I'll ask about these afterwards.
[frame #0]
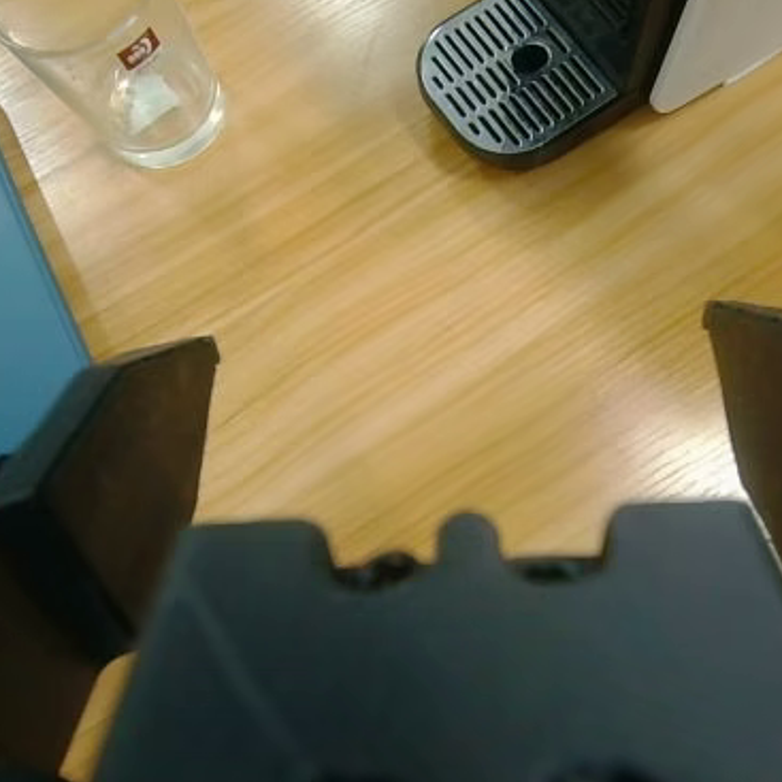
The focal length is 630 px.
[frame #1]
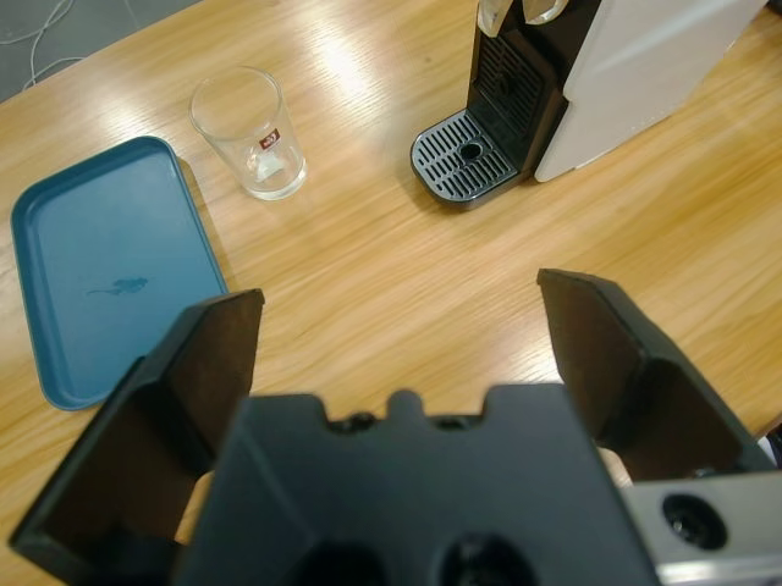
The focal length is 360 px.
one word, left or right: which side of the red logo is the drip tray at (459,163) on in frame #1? Right.
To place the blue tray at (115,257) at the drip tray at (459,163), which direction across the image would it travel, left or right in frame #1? Right.
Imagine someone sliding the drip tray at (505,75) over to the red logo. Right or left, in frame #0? Left.
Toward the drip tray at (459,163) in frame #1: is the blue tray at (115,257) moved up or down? Up.
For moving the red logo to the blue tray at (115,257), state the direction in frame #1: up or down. Down.
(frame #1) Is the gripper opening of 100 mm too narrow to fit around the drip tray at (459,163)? No.
